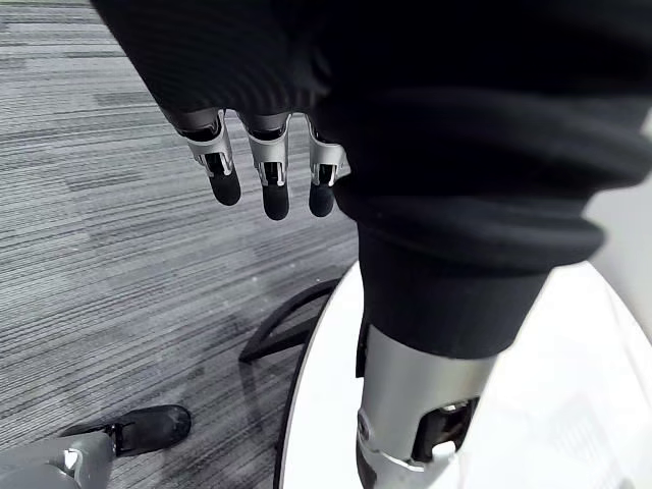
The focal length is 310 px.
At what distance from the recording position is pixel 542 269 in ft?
0.203

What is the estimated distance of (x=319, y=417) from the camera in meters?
0.277

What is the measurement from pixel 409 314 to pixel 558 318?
56.7 centimetres

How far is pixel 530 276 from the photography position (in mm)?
62

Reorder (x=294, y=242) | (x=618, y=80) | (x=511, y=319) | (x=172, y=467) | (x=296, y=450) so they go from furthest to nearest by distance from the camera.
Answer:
(x=294, y=242) > (x=172, y=467) > (x=296, y=450) > (x=511, y=319) > (x=618, y=80)

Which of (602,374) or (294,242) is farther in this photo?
(294,242)

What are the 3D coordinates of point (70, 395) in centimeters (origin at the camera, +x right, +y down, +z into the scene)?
(-44.0, 23.4, 51.9)

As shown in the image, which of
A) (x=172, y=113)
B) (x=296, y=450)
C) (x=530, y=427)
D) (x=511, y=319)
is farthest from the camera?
(x=530, y=427)

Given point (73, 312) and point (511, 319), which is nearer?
point (511, 319)

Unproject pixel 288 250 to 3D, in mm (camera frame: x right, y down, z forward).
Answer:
(-116, -13, 788)

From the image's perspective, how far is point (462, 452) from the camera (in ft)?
1.088

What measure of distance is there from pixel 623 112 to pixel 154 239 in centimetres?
74.3

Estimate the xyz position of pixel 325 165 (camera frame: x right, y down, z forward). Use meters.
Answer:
(-0.004, -0.046, 0.159)

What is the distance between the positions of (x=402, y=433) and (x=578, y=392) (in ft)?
1.771

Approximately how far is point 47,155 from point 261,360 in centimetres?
60.5

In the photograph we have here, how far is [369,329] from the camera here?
0.268ft

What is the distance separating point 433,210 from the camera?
0.060 m

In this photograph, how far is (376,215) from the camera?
6.7 centimetres

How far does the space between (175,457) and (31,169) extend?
2.021ft

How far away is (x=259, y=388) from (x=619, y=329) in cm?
70.3

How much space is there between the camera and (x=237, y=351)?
0.649 meters

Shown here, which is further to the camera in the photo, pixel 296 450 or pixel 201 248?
pixel 201 248

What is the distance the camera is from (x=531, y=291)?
0.065 metres
